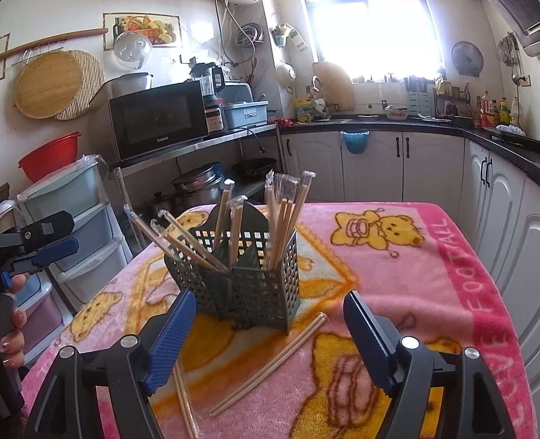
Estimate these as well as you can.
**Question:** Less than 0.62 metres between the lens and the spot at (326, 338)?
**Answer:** yes

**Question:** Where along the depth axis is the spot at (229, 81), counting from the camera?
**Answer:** approx. 1.413 metres

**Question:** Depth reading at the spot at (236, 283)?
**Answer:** approx. 0.284 metres

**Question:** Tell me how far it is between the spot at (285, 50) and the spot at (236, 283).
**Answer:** approx. 2.209 metres

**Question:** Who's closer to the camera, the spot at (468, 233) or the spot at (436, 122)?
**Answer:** the spot at (468, 233)

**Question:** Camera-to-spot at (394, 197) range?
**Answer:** approx. 1.409 metres

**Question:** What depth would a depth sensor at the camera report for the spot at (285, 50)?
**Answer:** approx. 1.765 metres

